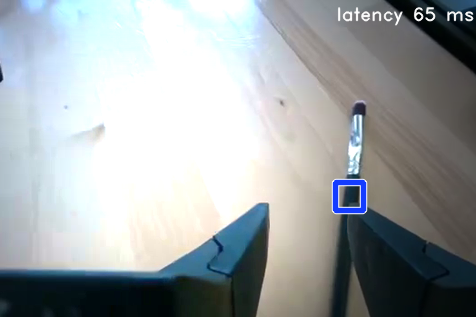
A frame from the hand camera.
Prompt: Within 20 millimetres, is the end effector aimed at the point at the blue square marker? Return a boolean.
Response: false

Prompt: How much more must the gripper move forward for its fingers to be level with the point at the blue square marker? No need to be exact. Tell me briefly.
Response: Around 47 millimetres forward.

